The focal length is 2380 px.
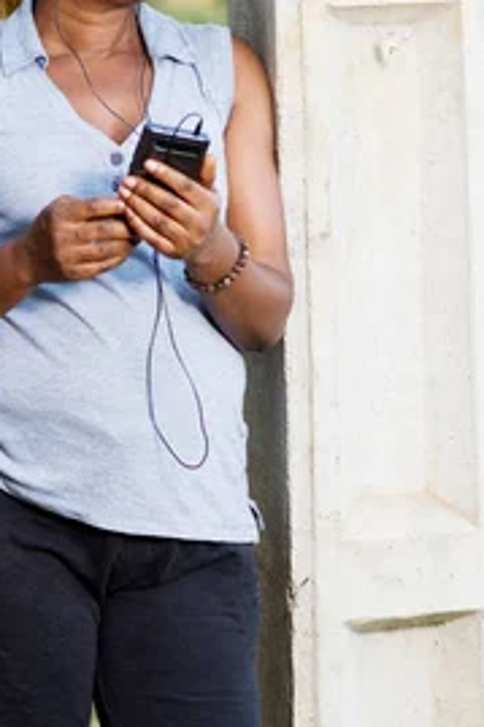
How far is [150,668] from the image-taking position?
2.90 meters

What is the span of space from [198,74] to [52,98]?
0.66ft

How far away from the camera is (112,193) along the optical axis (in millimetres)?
2892

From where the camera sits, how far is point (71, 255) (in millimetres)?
2675

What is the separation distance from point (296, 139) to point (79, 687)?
0.75 m

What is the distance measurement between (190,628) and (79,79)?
0.70 m

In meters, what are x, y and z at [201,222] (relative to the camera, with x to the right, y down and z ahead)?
(-0.05, -0.16, 2.72)

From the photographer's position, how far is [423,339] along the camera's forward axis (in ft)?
10.3

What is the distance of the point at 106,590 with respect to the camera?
2.92 meters

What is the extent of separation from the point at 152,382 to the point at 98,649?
0.35m

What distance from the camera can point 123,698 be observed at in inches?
115

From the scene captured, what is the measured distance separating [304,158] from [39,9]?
38cm

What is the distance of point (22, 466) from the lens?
2.85m

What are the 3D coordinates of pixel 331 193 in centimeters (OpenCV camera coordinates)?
(11, -22, 308)

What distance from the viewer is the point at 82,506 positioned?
284 cm

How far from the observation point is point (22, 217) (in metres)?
2.88

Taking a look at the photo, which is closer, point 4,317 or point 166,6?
point 4,317

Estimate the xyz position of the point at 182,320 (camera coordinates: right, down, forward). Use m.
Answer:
(-0.07, -0.05, 2.92)

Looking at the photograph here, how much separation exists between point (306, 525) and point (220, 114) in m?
0.54

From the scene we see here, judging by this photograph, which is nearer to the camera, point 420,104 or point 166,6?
point 420,104
